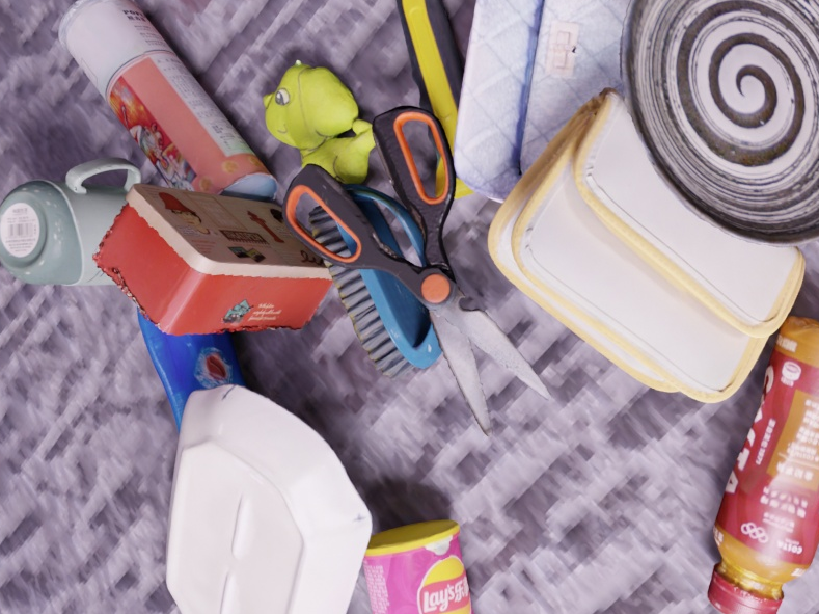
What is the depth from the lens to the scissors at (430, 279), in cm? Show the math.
Edges: (382, 112), (549, 396)
Actual size parallel to the image plane ≈ 21.8 cm
Size in the image = √((549 − 382)² + (396 − 112)²) = 329 px
Focal length ≈ 950 px
Distance from the camera = focal length × actual size ÷ size in the image = 950 × 21.8 ÷ 329 = 62.9 cm
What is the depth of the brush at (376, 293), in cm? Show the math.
Edges: (363, 186), (395, 376)
Actual size parallel to the image plane ≈ 13.5 cm
Size in the image = √((395 − 363)² + (376 − 186)²) = 193 px
Distance from the camera = focal length × actual size ÷ size in the image = 950 × 13.5 ÷ 193 = 66.5 cm
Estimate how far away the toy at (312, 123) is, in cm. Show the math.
Edges: (279, 81), (368, 171)
Actual size parallel to the image plane ≈ 9.4 cm
Size in the image = √((368 − 279)² + (171 − 81)²) = 127 px
Distance from the camera = focal length × actual size ÷ size in the image = 950 × 9.4 ÷ 127 = 70.3 cm
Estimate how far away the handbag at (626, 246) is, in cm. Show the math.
Edges: (530, 166), (760, 356)
Actual size parallel to the image plane ≈ 16.8 cm
Size in the image = √((760 − 530)² + (356 − 166)²) = 298 px
Distance from the camera = focal length × actual size ÷ size in the image = 950 × 16.8 ÷ 298 = 53.6 cm
